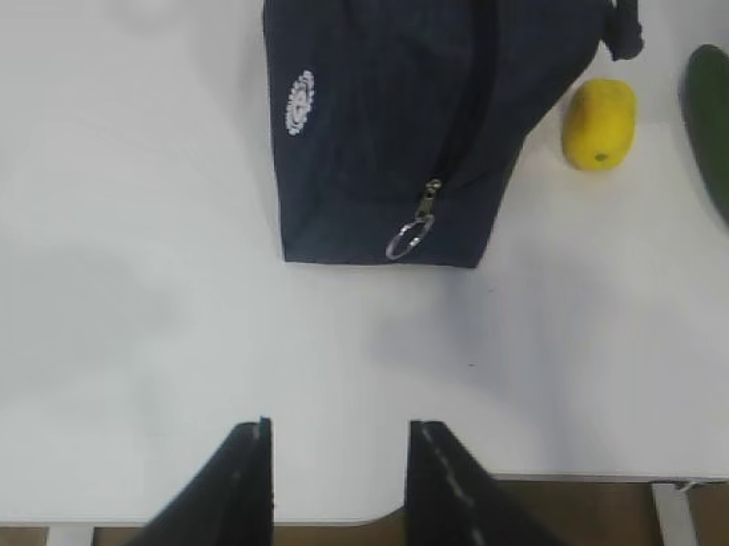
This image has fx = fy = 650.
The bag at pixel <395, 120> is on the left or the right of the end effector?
right
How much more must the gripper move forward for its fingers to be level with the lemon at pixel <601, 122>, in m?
0.369 m
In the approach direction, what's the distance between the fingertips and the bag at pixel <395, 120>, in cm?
22.6 cm
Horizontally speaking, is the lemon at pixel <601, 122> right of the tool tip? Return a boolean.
true
